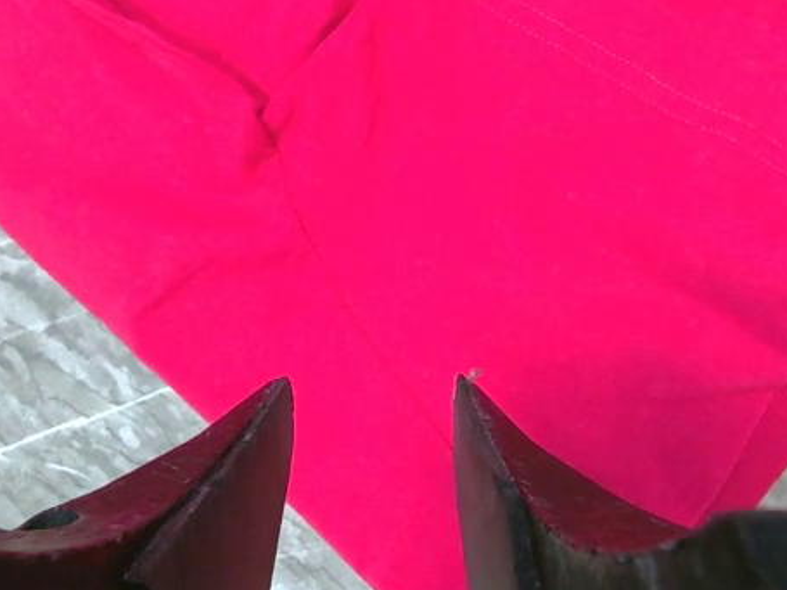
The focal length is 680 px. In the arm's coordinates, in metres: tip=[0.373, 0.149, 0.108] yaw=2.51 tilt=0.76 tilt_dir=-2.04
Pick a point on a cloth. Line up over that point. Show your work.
Cloth: at (597, 156)
Going straight down, the gripper lands at: (419, 333)
Offset right in the picture ≈ 0.057 m
Offset up in the picture ≈ 0.059 m
Picture right, in the arm's axes = (cos(yaw), sin(yaw)) = (cos(2.51), sin(2.51)) = (-0.807, 0.590)
Picture up, in the arm's axes = (-sin(yaw), cos(yaw)) = (-0.590, -0.807)
Move = offset right * picture right + offset up * picture up = 0.057 * (-0.807, 0.590) + 0.059 * (-0.590, -0.807) = (-0.081, -0.014) m
Target = tip + move = (0.373, 0.149) + (-0.081, -0.014) = (0.292, 0.135) m
Length of the move = sqrt((-0.081)^2 + (-0.014)^2) = 0.082 m
Lined up to begin with (within 0.02 m)? 0.082 >= 0.02, so no
